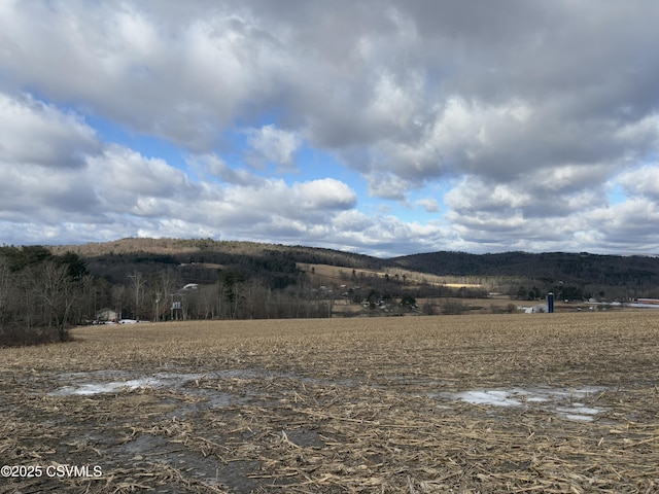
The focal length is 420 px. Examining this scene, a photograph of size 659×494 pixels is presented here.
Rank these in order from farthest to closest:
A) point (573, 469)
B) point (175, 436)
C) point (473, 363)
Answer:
point (473, 363), point (175, 436), point (573, 469)

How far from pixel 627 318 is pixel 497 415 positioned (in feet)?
163

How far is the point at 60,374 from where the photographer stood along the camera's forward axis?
15.4 m

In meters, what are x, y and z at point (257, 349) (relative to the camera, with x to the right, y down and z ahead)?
(-4.07, 5.83, 23.64)

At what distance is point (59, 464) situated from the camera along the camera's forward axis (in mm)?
6324

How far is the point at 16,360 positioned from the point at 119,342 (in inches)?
523

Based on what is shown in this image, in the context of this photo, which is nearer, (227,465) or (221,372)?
(227,465)

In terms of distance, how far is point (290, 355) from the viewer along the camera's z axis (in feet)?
66.5

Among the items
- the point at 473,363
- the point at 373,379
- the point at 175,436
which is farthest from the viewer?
the point at 473,363

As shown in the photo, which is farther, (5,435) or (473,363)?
(473,363)

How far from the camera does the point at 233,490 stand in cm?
538

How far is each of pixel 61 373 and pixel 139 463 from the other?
11.9m

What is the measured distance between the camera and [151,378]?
1430 cm

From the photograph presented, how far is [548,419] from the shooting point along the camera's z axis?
837cm

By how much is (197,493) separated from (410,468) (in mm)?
2911

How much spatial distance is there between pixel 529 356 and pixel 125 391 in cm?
1571

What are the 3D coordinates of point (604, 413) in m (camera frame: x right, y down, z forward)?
(5.90, 3.56, 8.90)

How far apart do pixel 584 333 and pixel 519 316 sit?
36.8m

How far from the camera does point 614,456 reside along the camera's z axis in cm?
623

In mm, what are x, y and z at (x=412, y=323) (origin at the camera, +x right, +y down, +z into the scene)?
(11178, 10345, 56062)

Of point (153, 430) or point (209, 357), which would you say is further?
point (209, 357)

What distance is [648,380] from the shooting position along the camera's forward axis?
41.9ft

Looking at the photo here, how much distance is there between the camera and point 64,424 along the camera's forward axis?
8477mm
